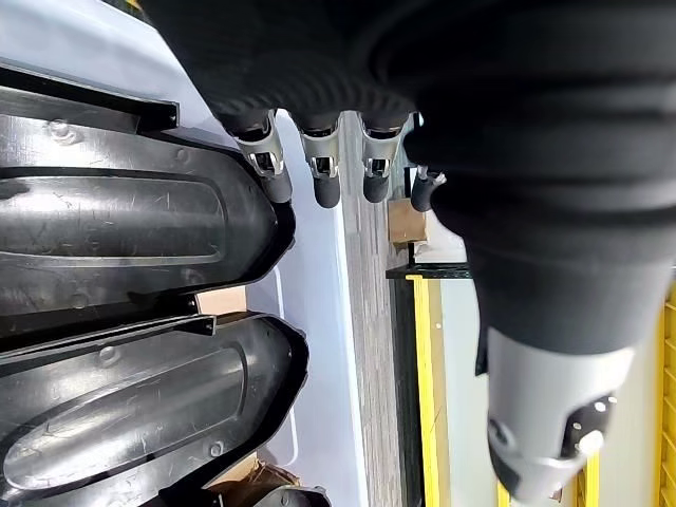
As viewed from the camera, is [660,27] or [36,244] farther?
[36,244]

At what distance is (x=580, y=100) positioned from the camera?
4.3 cm

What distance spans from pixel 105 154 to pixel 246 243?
0.573ft

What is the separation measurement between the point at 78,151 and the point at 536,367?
30.2cm

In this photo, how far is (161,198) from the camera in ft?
0.978

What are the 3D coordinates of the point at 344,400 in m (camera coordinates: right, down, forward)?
(-0.001, 0.164, 0.423)

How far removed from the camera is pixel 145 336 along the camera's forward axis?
27.4 cm

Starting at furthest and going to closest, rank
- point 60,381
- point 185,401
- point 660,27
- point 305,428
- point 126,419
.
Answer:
1. point 305,428
2. point 185,401
3. point 126,419
4. point 60,381
5. point 660,27

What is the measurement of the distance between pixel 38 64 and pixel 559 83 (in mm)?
260

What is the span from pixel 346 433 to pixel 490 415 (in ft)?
1.292

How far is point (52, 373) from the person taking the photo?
22.9 cm

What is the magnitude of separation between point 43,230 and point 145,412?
162 mm

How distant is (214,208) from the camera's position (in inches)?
14.09

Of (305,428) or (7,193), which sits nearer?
(7,193)

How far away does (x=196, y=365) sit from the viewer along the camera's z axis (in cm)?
31.4

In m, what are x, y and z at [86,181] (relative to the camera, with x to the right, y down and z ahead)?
(-0.190, -0.067, 0.243)

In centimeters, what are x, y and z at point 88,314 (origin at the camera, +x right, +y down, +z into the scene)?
(-19.7, 3.2, 25.5)

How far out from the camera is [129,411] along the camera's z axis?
272 millimetres

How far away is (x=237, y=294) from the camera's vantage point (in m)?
0.371

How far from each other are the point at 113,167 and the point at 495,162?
297mm

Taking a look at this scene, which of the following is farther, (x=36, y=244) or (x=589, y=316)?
(x=36, y=244)

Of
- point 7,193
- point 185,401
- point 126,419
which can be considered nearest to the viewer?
point 7,193

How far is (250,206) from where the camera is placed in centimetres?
40.6
